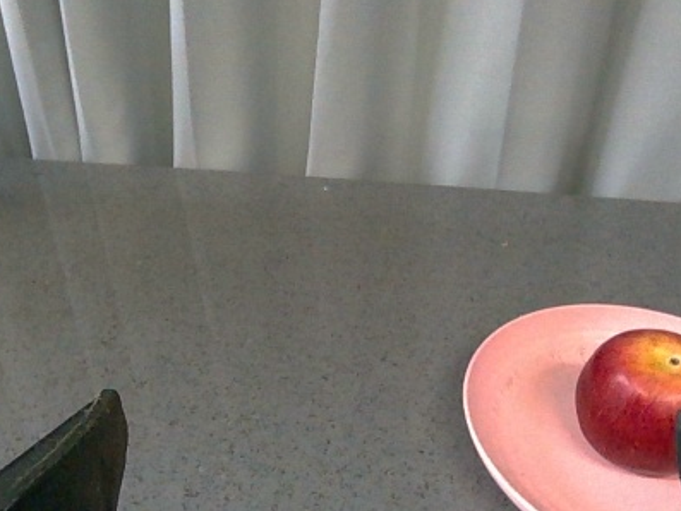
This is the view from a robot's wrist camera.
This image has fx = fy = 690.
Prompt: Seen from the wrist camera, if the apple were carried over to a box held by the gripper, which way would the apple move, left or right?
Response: left

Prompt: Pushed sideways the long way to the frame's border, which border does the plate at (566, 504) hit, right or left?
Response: left

